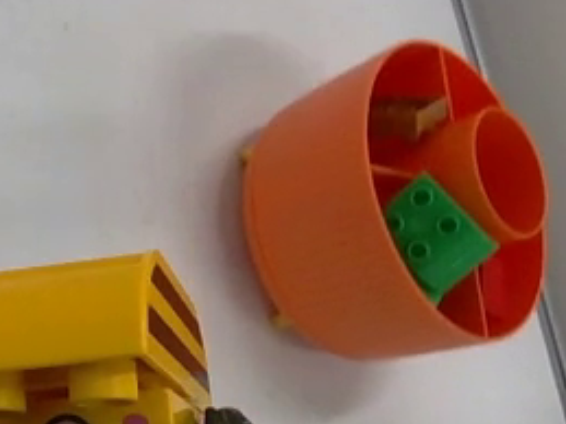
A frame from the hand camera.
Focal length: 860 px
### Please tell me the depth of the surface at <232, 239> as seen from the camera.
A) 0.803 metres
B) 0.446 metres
B

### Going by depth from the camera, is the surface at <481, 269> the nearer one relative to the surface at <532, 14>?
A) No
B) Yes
B

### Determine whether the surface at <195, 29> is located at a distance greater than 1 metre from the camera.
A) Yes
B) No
B

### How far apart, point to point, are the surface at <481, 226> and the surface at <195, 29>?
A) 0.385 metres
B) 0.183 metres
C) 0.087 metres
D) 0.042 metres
B

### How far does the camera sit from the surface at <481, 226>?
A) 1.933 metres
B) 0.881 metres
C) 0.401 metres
C

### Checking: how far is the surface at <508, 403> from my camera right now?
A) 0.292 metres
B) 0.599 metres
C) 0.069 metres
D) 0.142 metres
B

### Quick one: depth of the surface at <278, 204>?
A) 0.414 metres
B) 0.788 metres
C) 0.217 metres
A

